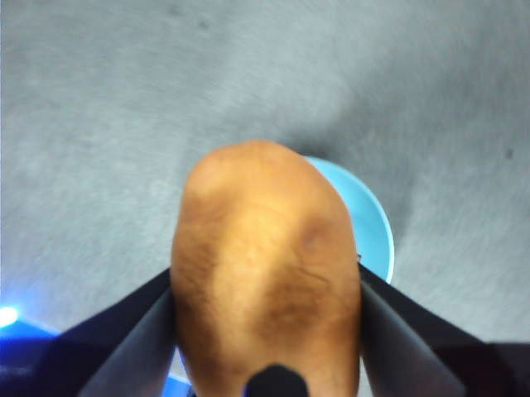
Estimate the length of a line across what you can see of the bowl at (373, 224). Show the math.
True size ≈ 7.5 cm
Edge pixels: (334, 164), (392, 273)
Size in the image = √((392 − 334)² + (273 − 164)²) = 123 px
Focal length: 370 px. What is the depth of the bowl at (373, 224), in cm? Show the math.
Distance from the camera = focal length × true size / size in the image = 370 × 7.5 / 123 = 22.6 cm
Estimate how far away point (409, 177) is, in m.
0.281
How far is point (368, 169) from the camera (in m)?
0.281
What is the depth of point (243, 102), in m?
0.281
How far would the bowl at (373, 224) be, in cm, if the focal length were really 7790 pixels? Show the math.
Distance from the camera = focal length × true size / size in the image = 7790 × 7.5 / 123 = 475.0 cm
